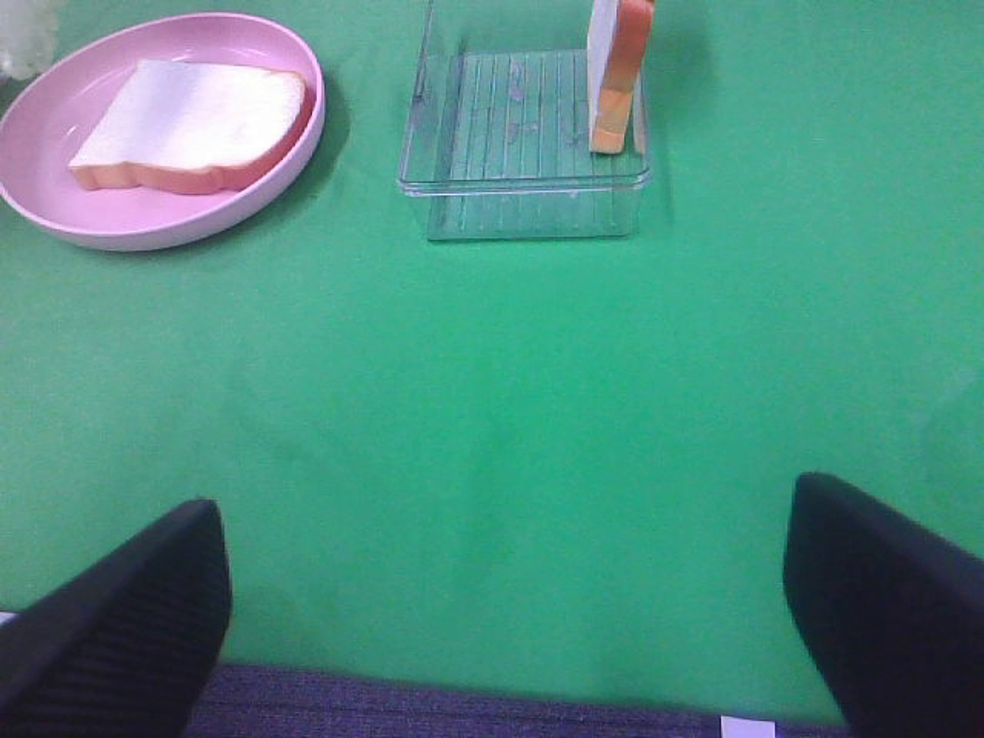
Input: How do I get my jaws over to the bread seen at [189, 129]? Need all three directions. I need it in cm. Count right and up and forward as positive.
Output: -17.2, 2.6, 37.9
